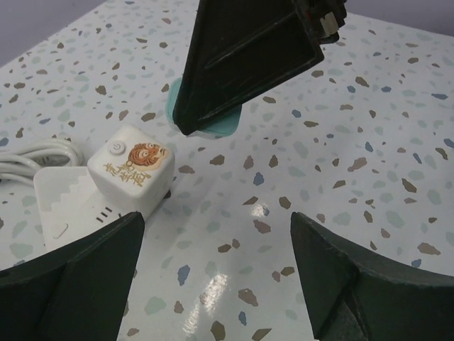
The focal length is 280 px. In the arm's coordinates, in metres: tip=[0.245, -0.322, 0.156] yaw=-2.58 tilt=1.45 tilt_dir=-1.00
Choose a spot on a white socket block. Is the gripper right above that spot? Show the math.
White socket block: pixel (131, 170)
Going straight down, the gripper lands at: (232, 284)
Offset right in the picture ≈ -0.077 m
Offset up in the picture ≈ 0.069 m
Picture right, in the arm's axes = (cos(yaw), sin(yaw)) = (cos(-2.58), sin(-2.58)) = (-0.846, -0.533)
Picture up, in the arm's axes = (-sin(yaw), cos(yaw)) = (0.533, -0.846)
Move = offset right × picture right + offset up × picture up = -0.077 × (-0.846, -0.533) + 0.069 × (0.533, -0.846) = (0.102, -0.017) m
Goal = tip + move = (0.245, -0.322) + (0.102, -0.017) = (0.347, -0.339) m
Length of the move = √(0.102² + (-0.017)²) = 0.103 m
Lined up (within 0.02 m)? 0.103 ≥ 0.02, so no
